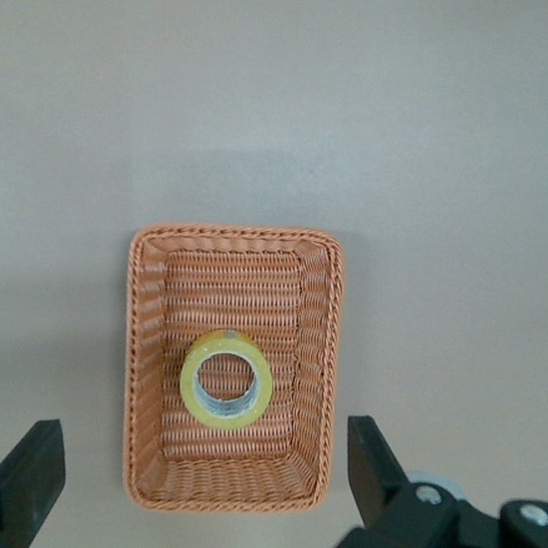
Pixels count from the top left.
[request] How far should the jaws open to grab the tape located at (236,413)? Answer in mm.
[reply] 109 millimeters
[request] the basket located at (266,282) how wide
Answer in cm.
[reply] 23.9 centimeters
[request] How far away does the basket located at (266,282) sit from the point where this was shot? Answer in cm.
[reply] 60.3 centimeters
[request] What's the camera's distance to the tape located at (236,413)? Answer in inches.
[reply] 23.0 inches
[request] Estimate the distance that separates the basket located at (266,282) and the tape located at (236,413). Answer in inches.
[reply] 6.4 inches
